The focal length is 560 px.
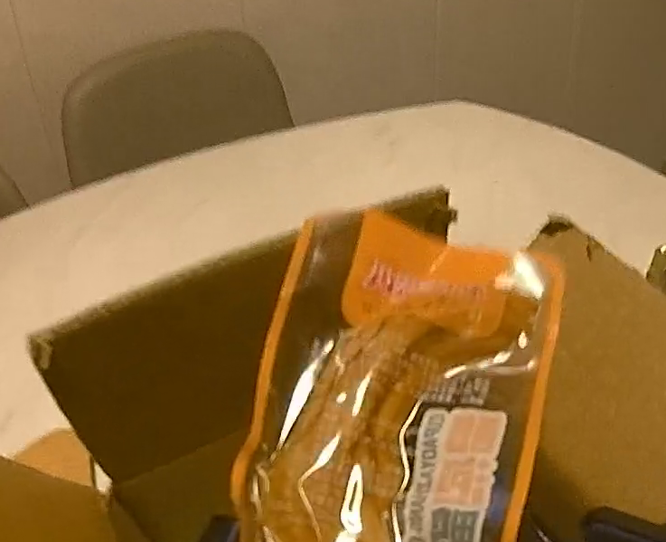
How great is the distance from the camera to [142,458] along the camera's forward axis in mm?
169

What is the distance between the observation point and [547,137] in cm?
64.6

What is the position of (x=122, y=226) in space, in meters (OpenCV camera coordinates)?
(-0.212, -0.051, 0.533)

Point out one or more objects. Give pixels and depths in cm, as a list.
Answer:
- white table [464,151]: 61.0 cm
- open cardboard box [156,386]: 15.6 cm

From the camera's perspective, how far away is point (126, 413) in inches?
6.12

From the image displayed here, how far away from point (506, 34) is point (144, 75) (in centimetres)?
78.8

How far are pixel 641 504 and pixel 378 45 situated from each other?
3.563 ft

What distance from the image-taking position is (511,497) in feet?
0.339

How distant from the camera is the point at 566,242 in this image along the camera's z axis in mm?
186

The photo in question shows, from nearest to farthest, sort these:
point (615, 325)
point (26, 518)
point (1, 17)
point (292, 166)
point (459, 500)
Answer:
point (459, 500), point (26, 518), point (615, 325), point (292, 166), point (1, 17)

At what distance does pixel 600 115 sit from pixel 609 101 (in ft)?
0.162

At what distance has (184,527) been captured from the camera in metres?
0.197

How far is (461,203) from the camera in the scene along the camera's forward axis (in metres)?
0.520

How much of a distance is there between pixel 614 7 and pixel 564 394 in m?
1.420

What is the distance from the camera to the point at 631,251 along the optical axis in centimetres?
45.3

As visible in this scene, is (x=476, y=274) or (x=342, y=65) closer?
(x=476, y=274)

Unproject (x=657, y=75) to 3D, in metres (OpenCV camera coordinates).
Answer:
(0.926, -0.627, 1.366)

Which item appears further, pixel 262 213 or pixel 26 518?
pixel 262 213
